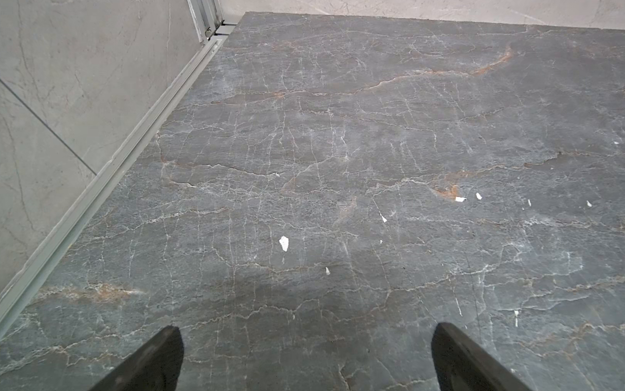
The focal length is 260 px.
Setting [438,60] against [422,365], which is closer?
[422,365]

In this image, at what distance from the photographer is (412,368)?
0.135 meters

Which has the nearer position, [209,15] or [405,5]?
[405,5]

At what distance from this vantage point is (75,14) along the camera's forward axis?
0.787ft

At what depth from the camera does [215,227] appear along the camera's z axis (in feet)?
0.608

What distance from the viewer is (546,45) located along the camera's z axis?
1.016ft

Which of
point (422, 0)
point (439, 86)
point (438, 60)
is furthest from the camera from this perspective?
point (422, 0)

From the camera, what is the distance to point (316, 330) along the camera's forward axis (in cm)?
14.6

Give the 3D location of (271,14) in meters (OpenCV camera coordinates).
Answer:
(-0.062, -0.253, 0.390)

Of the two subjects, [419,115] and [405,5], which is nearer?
[419,115]

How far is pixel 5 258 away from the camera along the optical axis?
204mm

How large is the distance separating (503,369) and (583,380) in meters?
0.109

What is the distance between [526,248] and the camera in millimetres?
169

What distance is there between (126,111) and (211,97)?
10.6 cm

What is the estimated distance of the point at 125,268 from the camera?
0.558 ft

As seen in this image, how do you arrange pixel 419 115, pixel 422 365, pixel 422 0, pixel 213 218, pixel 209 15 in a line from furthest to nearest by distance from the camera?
pixel 209 15, pixel 422 0, pixel 419 115, pixel 213 218, pixel 422 365

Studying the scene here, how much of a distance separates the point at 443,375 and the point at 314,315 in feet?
0.246

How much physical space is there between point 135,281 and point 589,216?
1.008 ft

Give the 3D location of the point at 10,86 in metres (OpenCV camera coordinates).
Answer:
(-0.240, -0.080, 0.201)

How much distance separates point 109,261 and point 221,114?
153 mm

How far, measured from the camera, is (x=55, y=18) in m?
0.225

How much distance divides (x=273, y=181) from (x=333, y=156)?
54 mm

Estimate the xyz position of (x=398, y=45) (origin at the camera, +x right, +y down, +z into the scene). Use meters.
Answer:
(0.104, -0.170, 0.320)
